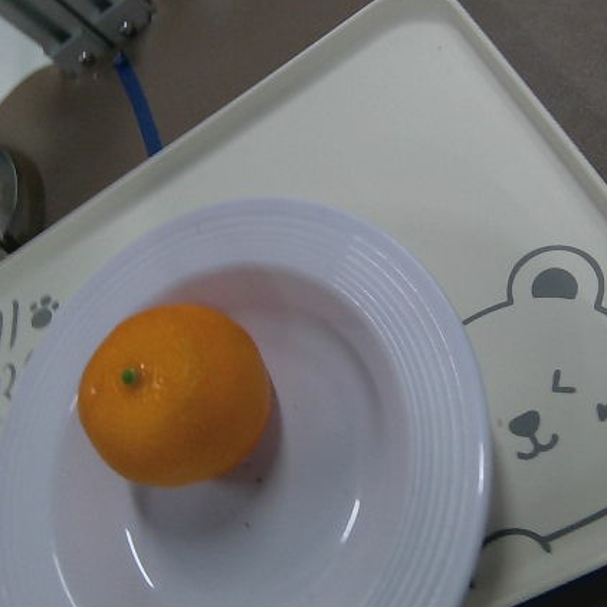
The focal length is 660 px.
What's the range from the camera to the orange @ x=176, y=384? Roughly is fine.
Around 23 centimetres.
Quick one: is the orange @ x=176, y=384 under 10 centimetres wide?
yes
